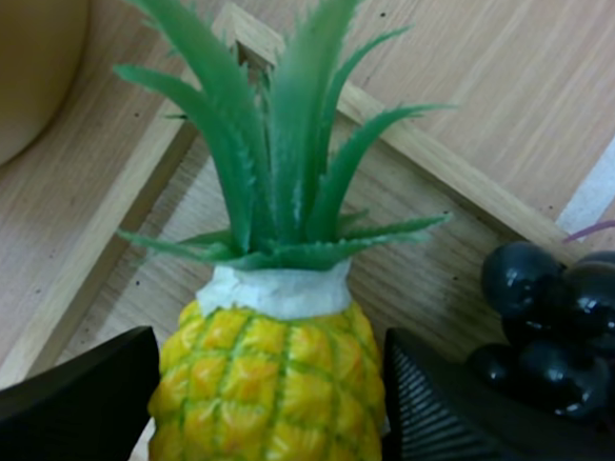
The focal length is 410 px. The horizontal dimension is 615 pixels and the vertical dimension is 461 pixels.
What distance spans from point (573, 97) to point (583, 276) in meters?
0.08

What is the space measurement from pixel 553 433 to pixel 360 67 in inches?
4.59

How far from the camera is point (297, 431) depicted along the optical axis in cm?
8.1

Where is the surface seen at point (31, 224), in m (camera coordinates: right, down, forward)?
(-0.100, -0.002, 0.148)

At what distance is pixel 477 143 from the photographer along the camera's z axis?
5.36 inches

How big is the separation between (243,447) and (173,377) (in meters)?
0.02

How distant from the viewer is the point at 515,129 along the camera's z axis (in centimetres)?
13.5

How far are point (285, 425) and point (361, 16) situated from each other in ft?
0.41

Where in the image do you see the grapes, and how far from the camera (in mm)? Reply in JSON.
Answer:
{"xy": [568, 315], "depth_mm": 87}

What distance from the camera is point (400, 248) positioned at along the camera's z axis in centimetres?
13.2

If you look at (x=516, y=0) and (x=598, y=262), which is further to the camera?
(x=516, y=0)

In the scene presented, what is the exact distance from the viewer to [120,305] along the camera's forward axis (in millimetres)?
140

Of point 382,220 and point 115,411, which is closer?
point 115,411

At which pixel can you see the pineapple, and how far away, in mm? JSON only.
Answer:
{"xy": [268, 400], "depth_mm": 81}

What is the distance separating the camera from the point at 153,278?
5.44 inches

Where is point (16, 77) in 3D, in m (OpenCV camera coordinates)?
(-0.079, -0.041, 0.112)

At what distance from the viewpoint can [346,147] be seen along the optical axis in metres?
0.09

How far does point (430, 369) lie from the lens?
0.283 feet

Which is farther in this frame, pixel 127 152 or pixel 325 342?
pixel 127 152
